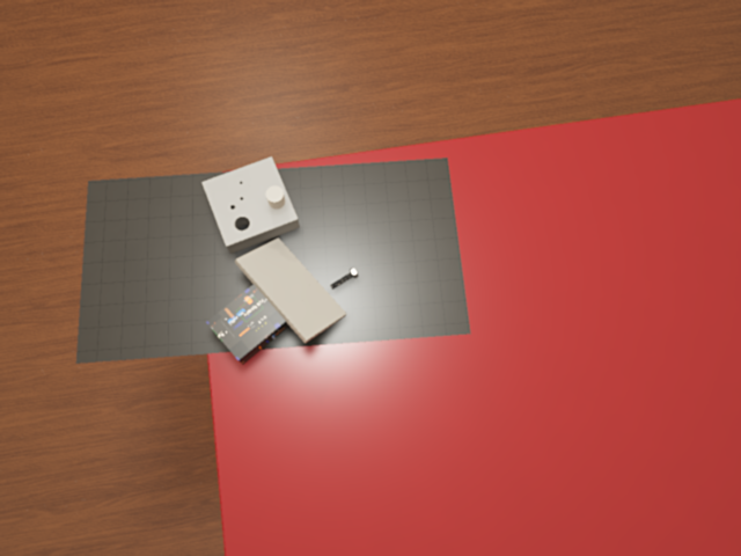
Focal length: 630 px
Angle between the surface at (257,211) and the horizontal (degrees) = 0
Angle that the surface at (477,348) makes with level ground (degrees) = 0
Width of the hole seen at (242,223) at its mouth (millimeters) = 20
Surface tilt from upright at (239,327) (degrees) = 90
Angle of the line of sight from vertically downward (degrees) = 18
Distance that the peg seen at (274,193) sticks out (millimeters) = 22
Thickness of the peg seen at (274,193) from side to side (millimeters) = 22
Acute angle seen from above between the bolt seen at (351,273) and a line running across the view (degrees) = 34
